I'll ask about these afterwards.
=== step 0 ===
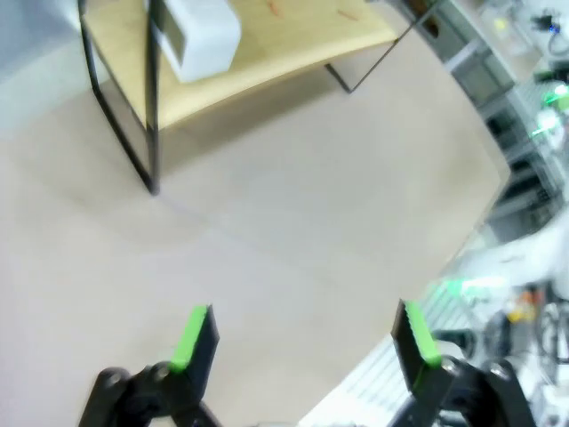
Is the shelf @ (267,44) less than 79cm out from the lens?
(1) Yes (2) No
(1)
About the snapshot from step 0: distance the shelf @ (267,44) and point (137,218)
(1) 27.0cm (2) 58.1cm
(1)
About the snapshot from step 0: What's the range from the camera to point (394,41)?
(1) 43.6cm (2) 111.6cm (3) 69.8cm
(1)
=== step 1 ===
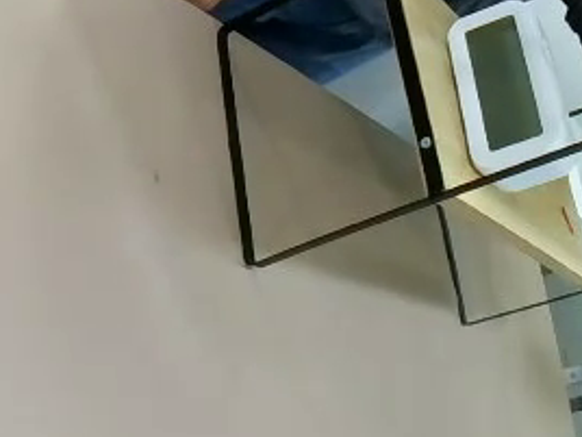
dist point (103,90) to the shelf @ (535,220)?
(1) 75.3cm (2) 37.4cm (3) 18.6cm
(2)
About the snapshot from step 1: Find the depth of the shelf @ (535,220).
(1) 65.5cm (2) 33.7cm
(1)
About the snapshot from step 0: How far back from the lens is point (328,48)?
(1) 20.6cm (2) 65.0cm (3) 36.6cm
(3)
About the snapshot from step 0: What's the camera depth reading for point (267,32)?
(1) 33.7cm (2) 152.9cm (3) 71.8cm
(1)
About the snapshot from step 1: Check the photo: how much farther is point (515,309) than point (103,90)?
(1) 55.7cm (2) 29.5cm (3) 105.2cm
(1)
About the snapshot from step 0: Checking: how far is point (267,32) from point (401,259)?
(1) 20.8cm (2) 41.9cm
(2)
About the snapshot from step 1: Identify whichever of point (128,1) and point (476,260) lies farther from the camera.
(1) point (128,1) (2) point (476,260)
(2)
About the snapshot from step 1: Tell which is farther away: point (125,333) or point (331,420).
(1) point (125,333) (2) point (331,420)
(2)
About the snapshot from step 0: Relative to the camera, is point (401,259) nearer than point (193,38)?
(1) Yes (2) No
(2)
